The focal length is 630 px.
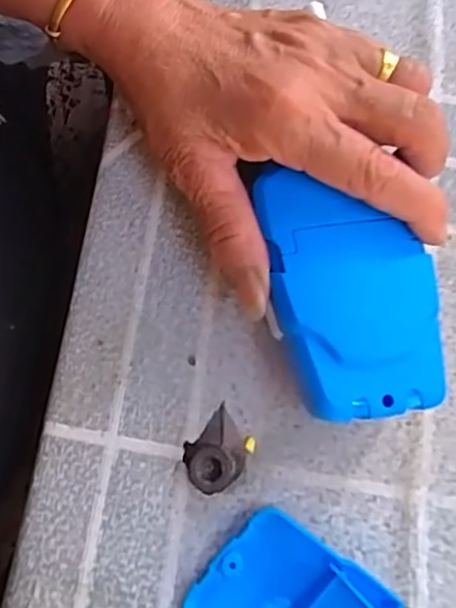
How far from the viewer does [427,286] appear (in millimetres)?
237

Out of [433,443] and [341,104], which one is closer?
[341,104]

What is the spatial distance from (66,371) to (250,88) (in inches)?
5.10

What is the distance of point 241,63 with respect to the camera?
0.705 feet

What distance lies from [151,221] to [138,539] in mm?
115

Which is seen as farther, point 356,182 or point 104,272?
point 104,272

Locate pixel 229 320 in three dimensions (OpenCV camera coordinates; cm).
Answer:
(0.0, 0.4, 26.2)

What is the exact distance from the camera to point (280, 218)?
0.764ft

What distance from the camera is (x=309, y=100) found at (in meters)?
0.212

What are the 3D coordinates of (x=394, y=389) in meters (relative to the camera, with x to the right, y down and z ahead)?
(0.055, 0.025, 0.231)

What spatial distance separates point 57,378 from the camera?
0.253m

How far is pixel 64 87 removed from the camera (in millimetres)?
373

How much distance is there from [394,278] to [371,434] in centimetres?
6.3

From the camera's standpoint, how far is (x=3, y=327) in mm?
258

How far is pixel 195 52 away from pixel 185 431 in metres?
0.142

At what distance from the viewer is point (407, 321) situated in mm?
233

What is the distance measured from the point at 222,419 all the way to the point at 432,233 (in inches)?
4.14

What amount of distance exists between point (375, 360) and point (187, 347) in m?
0.072

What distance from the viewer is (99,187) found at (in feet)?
0.851

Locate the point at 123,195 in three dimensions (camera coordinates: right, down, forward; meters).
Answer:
(-0.045, -0.047, 0.261)

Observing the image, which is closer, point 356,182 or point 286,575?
point 356,182
